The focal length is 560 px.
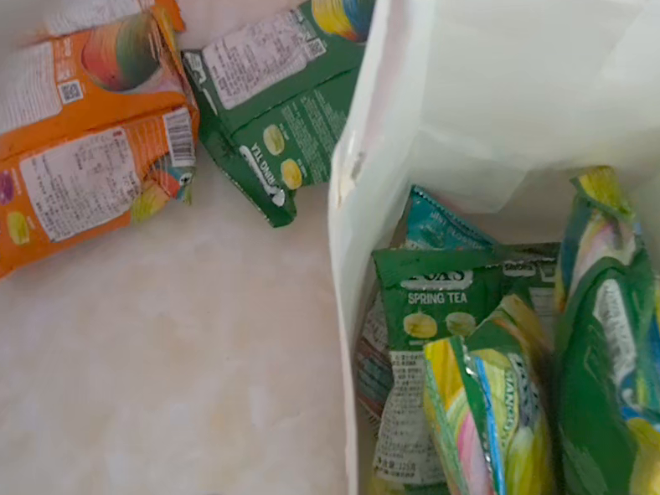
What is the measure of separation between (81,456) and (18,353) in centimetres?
6.9

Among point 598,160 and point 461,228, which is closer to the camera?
point 598,160

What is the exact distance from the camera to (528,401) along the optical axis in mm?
211

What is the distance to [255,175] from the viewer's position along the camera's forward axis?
0.358 m

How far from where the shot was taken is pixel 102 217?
359 mm

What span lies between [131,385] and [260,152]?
15.1cm

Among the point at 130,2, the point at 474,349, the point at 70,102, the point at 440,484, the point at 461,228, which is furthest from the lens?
the point at 130,2

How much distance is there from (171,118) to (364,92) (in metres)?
0.262

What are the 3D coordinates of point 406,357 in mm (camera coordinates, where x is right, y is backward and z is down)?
(38, -267, 48)

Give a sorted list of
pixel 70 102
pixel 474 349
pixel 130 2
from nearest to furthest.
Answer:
pixel 474 349 → pixel 70 102 → pixel 130 2

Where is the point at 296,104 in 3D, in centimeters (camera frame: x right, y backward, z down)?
(-1.8, -35.2, -8.4)

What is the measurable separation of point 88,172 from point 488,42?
267 mm

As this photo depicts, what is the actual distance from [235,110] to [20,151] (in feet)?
0.398

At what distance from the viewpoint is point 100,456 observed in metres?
0.360

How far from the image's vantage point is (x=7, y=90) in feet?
1.198

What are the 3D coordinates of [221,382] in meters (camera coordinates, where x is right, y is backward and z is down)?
(-0.062, -0.365, 0.076)

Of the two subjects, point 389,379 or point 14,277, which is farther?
point 14,277

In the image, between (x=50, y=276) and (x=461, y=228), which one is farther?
(x=50, y=276)

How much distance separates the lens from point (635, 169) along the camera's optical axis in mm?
210

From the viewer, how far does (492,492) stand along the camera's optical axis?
0.189 metres

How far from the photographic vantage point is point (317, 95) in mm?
351

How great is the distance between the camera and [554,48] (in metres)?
0.153

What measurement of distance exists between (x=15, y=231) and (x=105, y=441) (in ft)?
0.408
